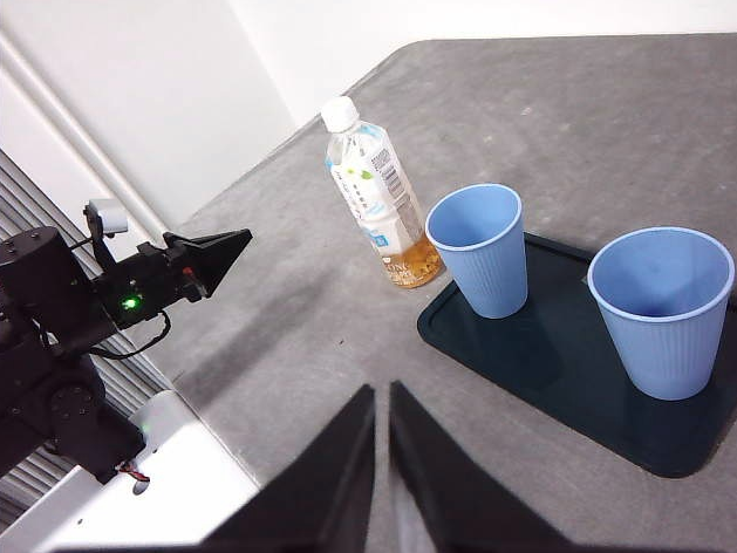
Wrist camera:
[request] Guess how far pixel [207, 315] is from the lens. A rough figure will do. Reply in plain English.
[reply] Depth: 27 inches.
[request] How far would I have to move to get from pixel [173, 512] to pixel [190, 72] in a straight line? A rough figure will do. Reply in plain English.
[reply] Roughly 41 inches.
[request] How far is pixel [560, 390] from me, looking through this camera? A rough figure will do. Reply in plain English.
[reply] Its depth is about 17 inches.
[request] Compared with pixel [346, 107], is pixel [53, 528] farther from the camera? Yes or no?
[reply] Yes.
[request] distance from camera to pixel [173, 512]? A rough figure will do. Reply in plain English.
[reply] It's about 19 inches away.
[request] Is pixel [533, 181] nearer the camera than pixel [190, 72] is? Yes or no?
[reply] Yes.
